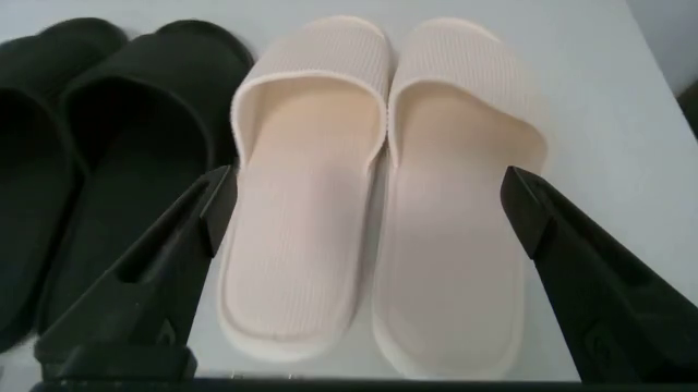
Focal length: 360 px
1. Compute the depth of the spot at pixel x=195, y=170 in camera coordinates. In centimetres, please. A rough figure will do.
28 centimetres.
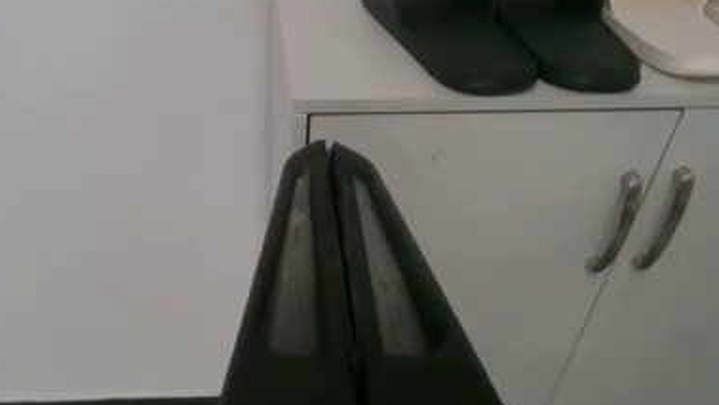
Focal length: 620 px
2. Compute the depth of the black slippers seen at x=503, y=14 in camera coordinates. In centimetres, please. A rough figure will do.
46 centimetres.
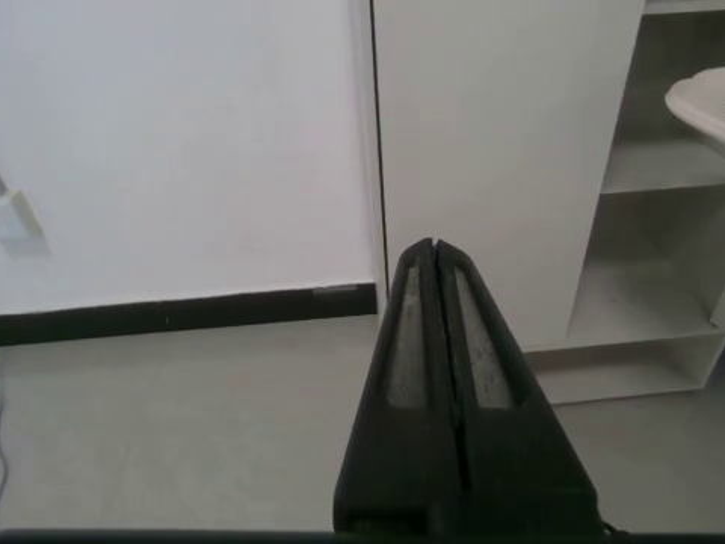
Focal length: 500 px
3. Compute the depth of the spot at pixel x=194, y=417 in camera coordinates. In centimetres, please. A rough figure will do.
80 centimetres.
